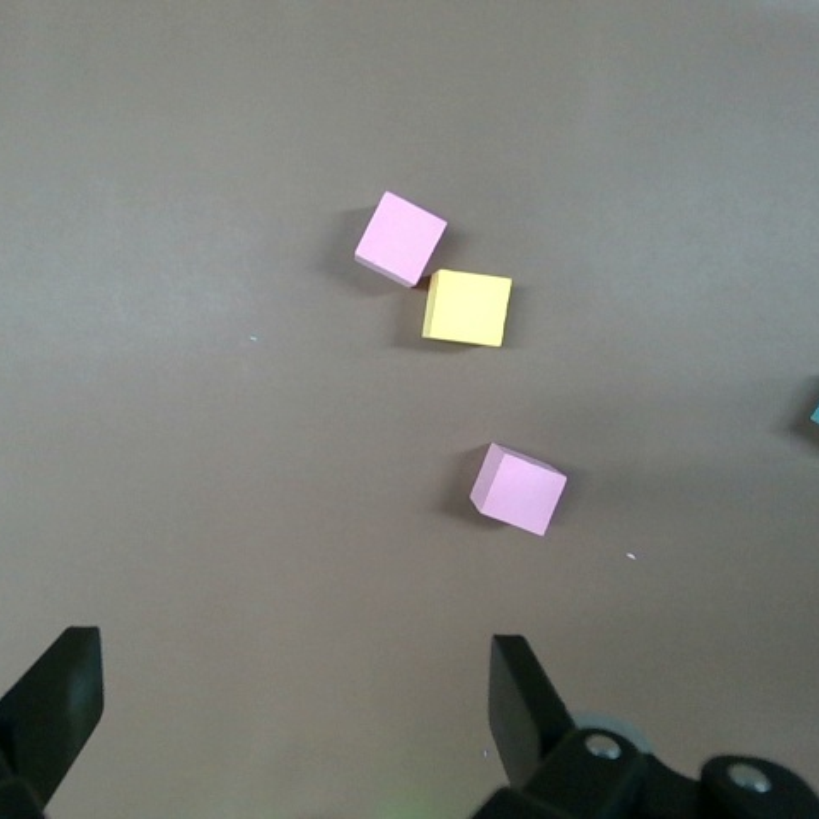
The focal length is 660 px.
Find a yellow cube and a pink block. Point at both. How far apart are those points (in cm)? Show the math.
Yellow cube: pixel (466, 302), depth ≈ 57.8 cm
Pink block: pixel (403, 234), depth ≈ 56.8 cm
Offset across the image ≈ 8.0 cm
Depth offset = 57.8 − 56.8 = 1.0 cm
Straight-line distance = √(offset across the image² + depth offset²) = √(8.0² + 1.0²) = 8.1 cm
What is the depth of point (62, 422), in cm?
65.9
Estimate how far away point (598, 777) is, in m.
0.098
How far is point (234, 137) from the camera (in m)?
0.621
